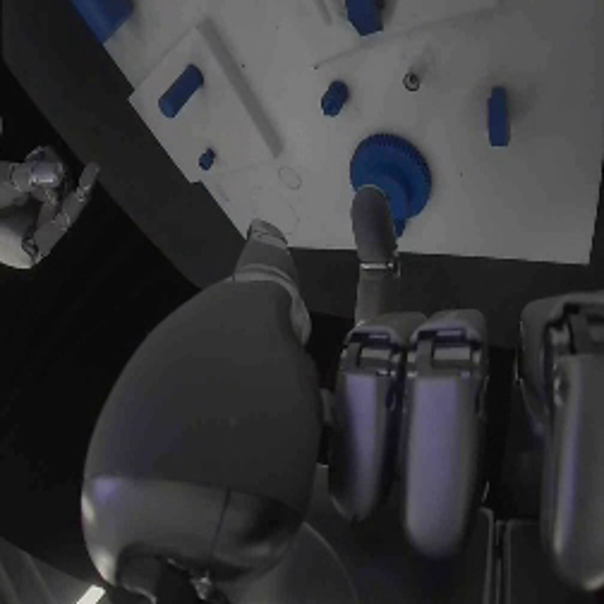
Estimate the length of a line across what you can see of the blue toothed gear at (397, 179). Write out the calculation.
Actual span: about 5.6 cm
Opposite edges: (362, 143), (423, 207)
Span in the image = sqrt((423 - 362)^2 + (207 - 143)^2) = 88 px
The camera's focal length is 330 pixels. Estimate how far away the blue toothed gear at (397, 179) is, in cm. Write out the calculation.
Depth = focal length * actual span / span in the image = 330 * 5.6 / 88 = 21.0 cm
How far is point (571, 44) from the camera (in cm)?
11.3
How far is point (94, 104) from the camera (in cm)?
34.9
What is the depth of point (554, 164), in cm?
16.0
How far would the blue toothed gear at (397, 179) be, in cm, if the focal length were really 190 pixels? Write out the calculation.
Depth = focal length * actual span / span in the image = 190 * 5.6 / 88 = 12.1 cm
